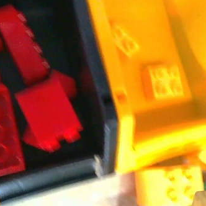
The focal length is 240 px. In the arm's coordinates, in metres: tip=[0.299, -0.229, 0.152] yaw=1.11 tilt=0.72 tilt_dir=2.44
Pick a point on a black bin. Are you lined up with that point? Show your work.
Black bin: pixel (43, 178)
Spot straight below the gripper: (70, 172)
Error right in the picture ≈ -0.020 m
Error up in the picture ≈ -0.004 m
Picture right, in the arm's axes = (cos(yaw), sin(yaw)) = (cos(1.11), sin(1.11)) = (0.445, 0.896)
Picture up, in the arm's axes = (-sin(yaw), cos(yaw)) = (-0.896, 0.445)
Move = error right × picture right + error up × picture up = -0.020 × (0.445, 0.896) + (-0.004) × (-0.896, 0.445) = (-0.005, -0.020) m
Target = tip + move = (0.299, -0.229) + (-0.005, -0.020) = (0.294, -0.249) m
Length of the move = √((-0.005)² + (-0.020)²) = 0.021 m
Lined up (within 0.02 m)? 0.021 ≥ 0.02, so no
